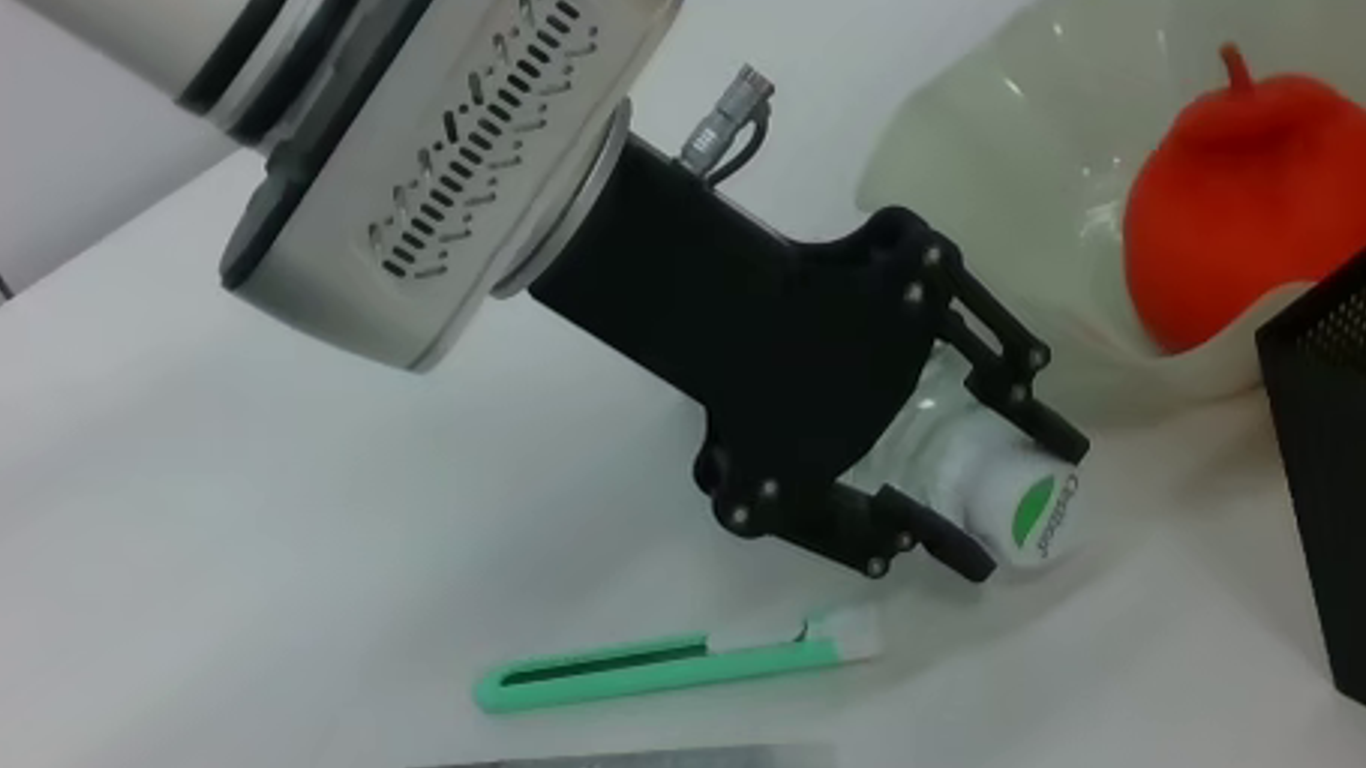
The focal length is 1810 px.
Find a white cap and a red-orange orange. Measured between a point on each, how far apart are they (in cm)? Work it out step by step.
White cap: at (1025, 517), depth ≈ 47.0 cm
Red-orange orange: at (1265, 208), depth ≈ 51.0 cm
Difference in the image plane ≈ 11.2 cm
Depth difference = 51.0 - 47.0 = 4.0 cm
Distance = √(difference in the image plane² + depth difference²) = √(11.2² + 4.0²) = 11.9 cm
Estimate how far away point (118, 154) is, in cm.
93.7
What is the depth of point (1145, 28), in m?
0.626
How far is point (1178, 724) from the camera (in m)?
0.445
